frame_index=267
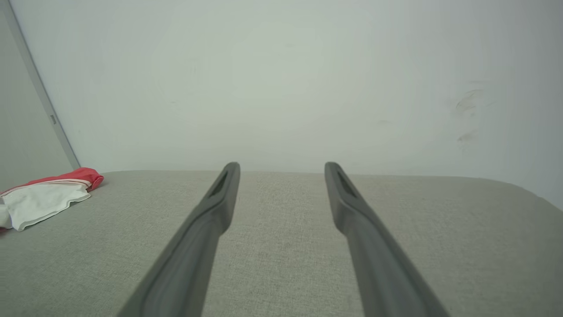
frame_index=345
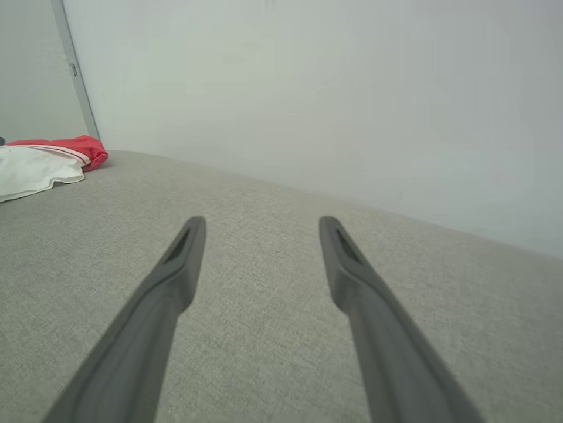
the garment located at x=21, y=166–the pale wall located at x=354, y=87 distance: 52.9 centimeters
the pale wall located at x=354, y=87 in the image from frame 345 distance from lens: 48.3 centimeters
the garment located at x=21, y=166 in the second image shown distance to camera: 37.7 centimeters
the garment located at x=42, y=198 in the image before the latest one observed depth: 42.1 centimeters
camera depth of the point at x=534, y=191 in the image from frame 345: 42.4 centimeters
